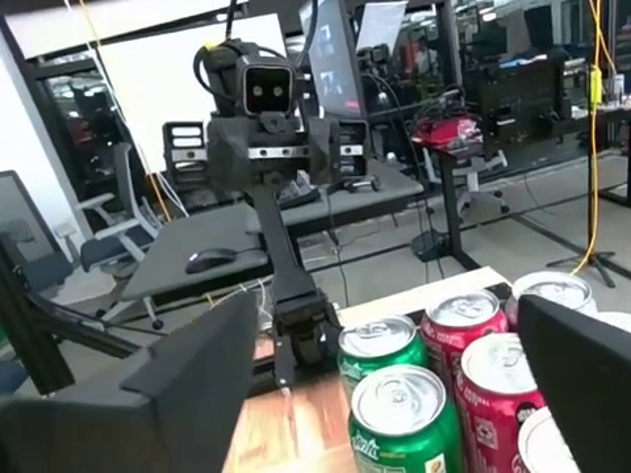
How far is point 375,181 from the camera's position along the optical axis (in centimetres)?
112.2

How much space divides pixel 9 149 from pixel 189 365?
3501 millimetres

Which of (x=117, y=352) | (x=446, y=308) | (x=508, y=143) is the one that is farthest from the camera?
(x=508, y=143)

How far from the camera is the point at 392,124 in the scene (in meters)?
3.305

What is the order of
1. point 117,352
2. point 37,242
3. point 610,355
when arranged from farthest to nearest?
1. point 37,242
2. point 117,352
3. point 610,355

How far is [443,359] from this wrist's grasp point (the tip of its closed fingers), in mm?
212

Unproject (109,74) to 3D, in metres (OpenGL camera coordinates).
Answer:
(-1.343, 1.069, -2.926)

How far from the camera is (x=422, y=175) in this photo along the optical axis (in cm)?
312.8

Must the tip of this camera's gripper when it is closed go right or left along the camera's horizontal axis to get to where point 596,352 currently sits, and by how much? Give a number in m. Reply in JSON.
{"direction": "right", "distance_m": 0.029}

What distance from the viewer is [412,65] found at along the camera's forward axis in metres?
3.614

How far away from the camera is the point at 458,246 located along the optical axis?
265.3cm

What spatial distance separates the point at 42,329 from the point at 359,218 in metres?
0.671

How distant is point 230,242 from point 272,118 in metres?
0.798

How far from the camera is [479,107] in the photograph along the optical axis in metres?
2.151

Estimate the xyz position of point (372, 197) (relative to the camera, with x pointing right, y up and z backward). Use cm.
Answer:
(14.6, 9.7, -106.1)

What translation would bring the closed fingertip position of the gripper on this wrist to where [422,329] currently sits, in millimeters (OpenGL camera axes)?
(60, -51, -207)

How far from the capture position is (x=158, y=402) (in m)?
0.062

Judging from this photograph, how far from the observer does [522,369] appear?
0.233 meters

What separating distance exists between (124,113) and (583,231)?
3.137 m

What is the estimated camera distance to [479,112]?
218.7cm

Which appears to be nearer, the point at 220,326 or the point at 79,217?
the point at 220,326

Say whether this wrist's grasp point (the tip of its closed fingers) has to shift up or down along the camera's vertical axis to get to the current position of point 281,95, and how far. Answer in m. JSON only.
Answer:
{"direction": "up", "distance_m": 0.154}

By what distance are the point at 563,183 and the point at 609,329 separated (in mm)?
3871

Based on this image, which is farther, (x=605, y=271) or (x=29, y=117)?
(x=29, y=117)

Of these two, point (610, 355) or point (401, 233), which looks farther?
point (401, 233)

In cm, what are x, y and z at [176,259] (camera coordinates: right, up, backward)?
(-36.7, -6.1, -118.2)

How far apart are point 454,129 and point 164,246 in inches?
70.47
